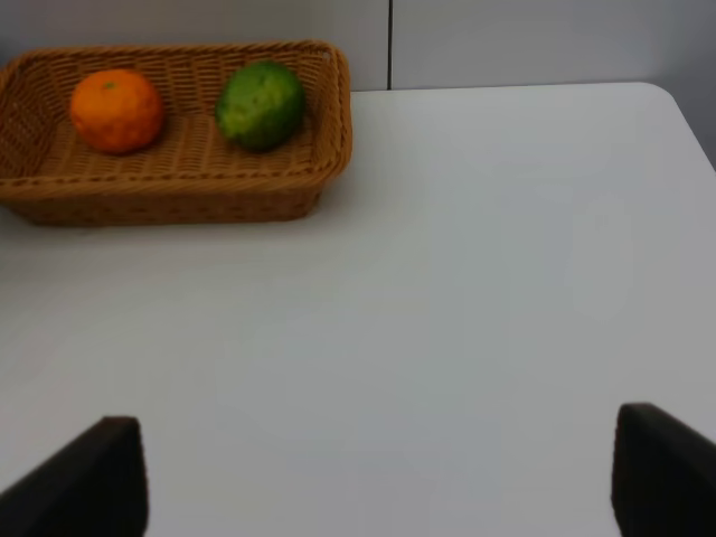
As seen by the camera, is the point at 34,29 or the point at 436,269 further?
the point at 34,29

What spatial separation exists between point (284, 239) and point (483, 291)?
0.163 meters

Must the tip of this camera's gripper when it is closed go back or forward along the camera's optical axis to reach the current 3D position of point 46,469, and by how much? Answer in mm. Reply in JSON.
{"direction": "back", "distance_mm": 28}

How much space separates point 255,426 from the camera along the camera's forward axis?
42.1 centimetres

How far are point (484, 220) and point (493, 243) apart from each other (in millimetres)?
27

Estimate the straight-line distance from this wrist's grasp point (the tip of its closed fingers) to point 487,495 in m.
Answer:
0.293

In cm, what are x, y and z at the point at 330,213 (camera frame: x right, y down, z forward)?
(-2.1, -5.0, 56.3)

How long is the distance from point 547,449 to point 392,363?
0.365 ft

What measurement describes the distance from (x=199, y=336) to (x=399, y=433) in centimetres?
15.7

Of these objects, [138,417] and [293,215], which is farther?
[293,215]

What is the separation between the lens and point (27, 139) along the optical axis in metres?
0.580

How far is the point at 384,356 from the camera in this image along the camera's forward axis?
18.01 inches

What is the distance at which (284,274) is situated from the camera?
1.682 feet

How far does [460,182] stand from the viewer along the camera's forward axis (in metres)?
0.588

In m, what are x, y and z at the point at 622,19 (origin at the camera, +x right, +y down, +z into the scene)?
(0.253, -0.240, 0.645)

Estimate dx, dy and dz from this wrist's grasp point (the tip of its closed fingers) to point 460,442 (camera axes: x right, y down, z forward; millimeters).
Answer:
(59, 72, 292)

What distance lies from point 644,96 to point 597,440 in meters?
0.411

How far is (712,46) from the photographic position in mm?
670

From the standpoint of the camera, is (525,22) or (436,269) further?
(525,22)

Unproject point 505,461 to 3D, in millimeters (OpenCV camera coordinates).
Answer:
(89, 112, 402)

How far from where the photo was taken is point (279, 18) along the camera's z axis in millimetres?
630

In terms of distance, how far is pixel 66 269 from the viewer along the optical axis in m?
0.520

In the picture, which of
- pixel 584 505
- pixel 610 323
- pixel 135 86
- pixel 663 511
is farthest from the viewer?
pixel 135 86

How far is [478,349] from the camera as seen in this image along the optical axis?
0.460 m

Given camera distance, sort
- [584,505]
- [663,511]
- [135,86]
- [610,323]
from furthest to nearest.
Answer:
[135,86]
[610,323]
[584,505]
[663,511]

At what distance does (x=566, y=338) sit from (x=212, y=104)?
15.26 inches

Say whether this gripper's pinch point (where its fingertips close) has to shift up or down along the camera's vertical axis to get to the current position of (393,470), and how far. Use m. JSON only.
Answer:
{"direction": "down", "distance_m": 0.086}
